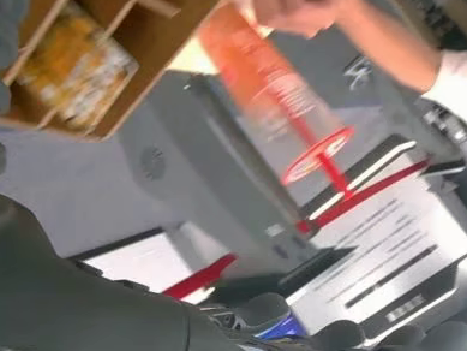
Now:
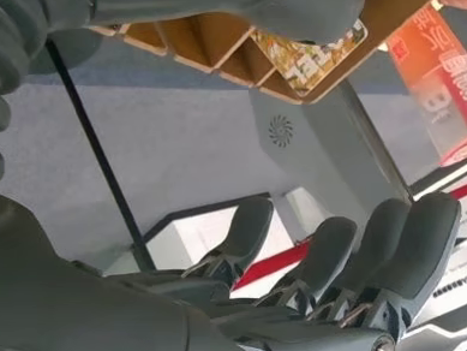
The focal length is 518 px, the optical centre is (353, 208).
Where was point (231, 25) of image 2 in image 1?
out of view
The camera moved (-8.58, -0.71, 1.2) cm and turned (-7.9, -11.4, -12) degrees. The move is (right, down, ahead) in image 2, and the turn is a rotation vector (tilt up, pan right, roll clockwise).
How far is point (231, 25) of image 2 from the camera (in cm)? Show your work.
In image 1: out of view, so can't triangulate
Depth ≈ 26.5 cm
